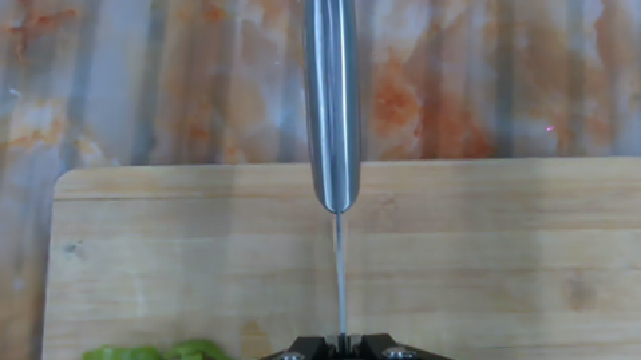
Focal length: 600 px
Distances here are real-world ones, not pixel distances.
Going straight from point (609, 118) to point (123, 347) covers 11.3 inches.
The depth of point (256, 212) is 12.4 inches.
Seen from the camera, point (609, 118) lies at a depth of 13.1 inches.
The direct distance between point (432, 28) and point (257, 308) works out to 7.3 inches.
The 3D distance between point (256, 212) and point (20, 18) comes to 7.4 inches.
